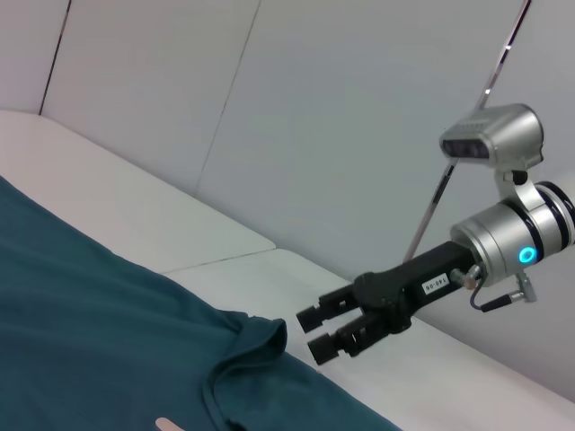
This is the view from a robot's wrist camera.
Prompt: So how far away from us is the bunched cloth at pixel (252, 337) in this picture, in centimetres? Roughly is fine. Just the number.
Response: 51

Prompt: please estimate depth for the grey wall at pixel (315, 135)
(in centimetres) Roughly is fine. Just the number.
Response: 88

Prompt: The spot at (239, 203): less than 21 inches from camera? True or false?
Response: False.

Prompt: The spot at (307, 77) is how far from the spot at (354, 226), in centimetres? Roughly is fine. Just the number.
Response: 25

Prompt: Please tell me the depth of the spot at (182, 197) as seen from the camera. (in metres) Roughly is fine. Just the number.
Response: 0.95

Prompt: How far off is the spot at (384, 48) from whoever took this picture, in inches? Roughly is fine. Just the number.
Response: 32

